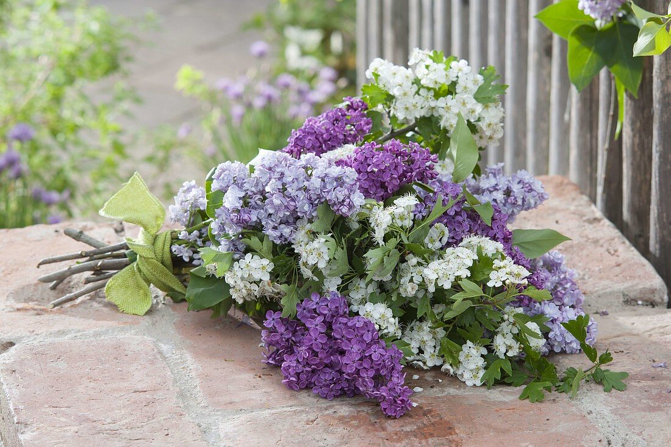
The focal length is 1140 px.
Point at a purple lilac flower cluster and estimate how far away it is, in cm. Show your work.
Pixel: (280, 195)
Edges: (216, 211), (355, 181)
Apparent size = √((355 - 216)² + (211 - 181)²) = 142 px
Physical size ≈ 12.6 cm
Distance from the camera = focal length × physical size / apparent size = 1140 × 12.6 / 142 = 101.2 cm
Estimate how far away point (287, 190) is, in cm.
99.7
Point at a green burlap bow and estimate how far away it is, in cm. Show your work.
Pixel: (143, 247)
Edges: (135, 172), (143, 313)
Apparent size = √((143 - 135)² + (313 - 172)²) = 141 px
Physical size ≈ 14.4 cm
Distance from the camera = focal length × physical size / apparent size = 1140 × 14.4 / 141 = 116.4 cm
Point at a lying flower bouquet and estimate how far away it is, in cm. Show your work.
Pixel: (370, 247)
Edges: (76, 235), (571, 272)
Apparent size = √((571 - 76)² + (272 - 235)²) = 496 px
Physical size ≈ 45.1 cm
Distance from the camera = focal length × physical size / apparent size = 1140 × 45.1 / 496 = 103.7 cm
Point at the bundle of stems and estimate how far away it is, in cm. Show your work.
Pixel: (86, 262)
Edges: (40, 281), (127, 245)
Apparent size = √((127 - 40)² + (281 - 245)²) = 94 px
Physical size ≈ 9.9 cm
Distance from the camera = focal length × physical size / apparent size = 1140 × 9.9 / 94 = 120.1 cm
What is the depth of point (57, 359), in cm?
105.7
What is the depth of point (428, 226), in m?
1.023
